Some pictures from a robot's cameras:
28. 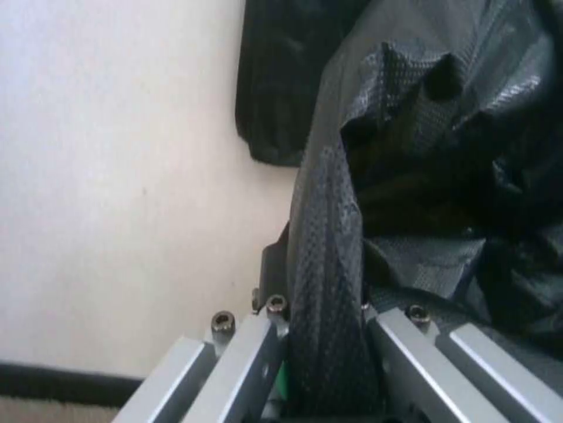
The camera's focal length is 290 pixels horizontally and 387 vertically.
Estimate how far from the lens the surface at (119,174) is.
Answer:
Approx. 14 inches.
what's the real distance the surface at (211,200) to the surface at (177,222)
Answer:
Approx. 2 inches.
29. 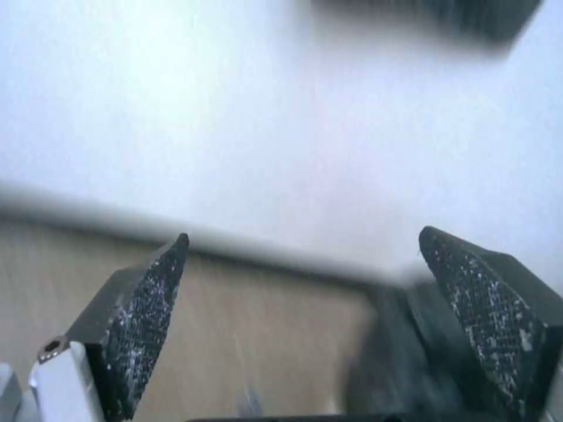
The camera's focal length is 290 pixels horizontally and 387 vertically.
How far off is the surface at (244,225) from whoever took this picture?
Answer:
Approx. 20 inches.
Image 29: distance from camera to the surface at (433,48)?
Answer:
Approx. 14 inches.
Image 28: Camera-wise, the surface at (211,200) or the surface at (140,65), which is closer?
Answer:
The surface at (140,65).
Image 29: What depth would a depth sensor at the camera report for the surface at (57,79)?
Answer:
Approx. 14 inches.
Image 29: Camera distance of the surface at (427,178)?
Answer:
Approx. 19 inches.
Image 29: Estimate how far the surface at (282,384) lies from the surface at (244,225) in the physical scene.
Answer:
Approx. 8 inches.
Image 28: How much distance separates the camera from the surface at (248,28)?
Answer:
Approx. 11 inches.
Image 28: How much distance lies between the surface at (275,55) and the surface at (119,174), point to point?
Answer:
Approx. 9 inches.
